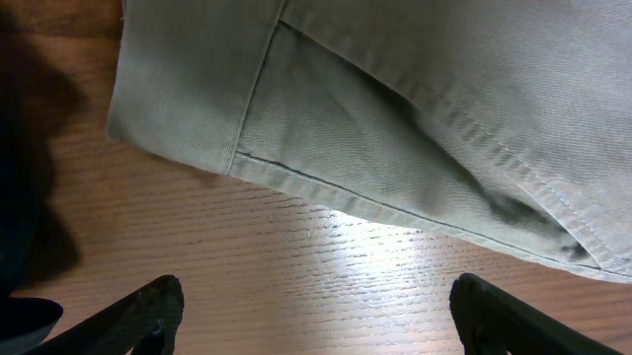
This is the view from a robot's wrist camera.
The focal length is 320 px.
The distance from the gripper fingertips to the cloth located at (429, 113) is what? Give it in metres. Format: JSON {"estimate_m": 0.068}
